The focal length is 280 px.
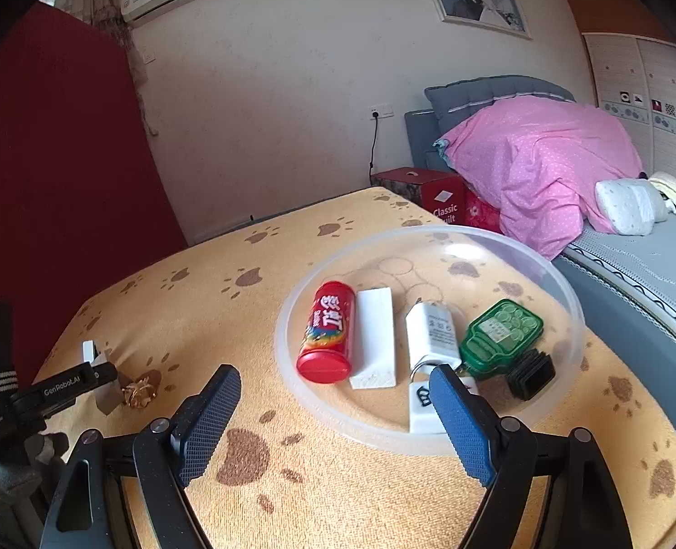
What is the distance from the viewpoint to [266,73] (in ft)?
4.184

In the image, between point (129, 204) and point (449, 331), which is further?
point (129, 204)

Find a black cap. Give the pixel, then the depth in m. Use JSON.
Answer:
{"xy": [531, 373], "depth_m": 0.121}

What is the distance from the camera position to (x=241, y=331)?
0.837ft

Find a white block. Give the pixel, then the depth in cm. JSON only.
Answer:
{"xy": [375, 339], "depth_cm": 18.9}

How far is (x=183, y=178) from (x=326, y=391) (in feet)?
5.504

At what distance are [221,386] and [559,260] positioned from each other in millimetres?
1156

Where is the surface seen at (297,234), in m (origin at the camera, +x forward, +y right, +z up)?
(0.427, -0.062, 0.063)

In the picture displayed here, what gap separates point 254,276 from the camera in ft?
1.113

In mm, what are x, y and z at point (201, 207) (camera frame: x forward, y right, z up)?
(1524, -826, 418)

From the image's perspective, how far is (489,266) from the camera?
25.0cm

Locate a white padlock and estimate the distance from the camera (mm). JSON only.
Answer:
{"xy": [423, 405], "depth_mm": 128}

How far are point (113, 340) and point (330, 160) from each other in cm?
153.7

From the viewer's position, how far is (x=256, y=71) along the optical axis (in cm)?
125.6

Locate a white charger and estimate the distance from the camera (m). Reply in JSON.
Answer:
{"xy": [432, 335], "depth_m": 0.161}

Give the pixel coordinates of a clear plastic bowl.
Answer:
(290,371)

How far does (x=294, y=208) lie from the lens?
5.483 feet

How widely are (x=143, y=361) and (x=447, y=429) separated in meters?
0.305

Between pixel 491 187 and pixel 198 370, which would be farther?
pixel 491 187

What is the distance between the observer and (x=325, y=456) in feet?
0.447

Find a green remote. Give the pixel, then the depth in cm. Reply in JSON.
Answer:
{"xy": [500, 335], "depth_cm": 15.8}

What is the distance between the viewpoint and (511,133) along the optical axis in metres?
0.928

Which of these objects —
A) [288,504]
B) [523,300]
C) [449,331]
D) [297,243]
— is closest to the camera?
[288,504]
